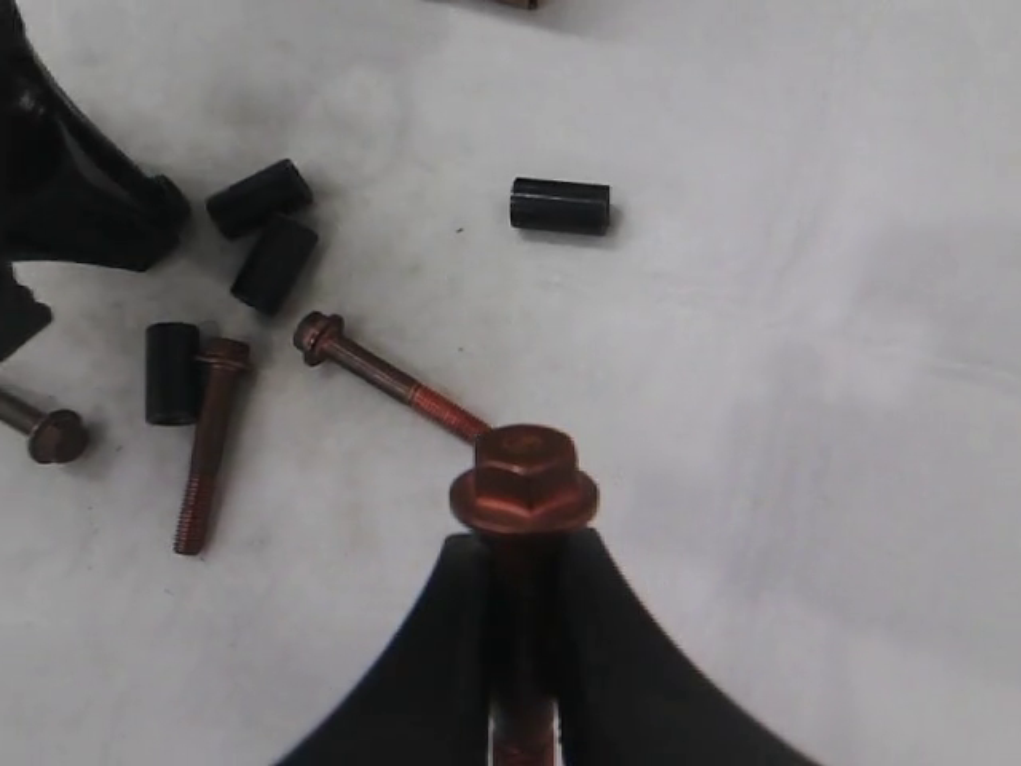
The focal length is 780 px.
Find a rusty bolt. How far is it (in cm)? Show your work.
Pixel: (58, 438)
Opposite edges: (32, 458), (45, 413)
Size in the image = √((45 − 32)² + (458 − 413)²) = 47 px
Real size ≈ 1.6 cm
Depth = focal length × real size / size in the image = 780 × 1.6 / 47 = 26.6 cm
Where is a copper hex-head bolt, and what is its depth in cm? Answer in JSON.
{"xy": [527, 495], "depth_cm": 9.7}
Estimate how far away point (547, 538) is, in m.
0.097
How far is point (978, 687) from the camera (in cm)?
23.2
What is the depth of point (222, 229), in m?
0.278
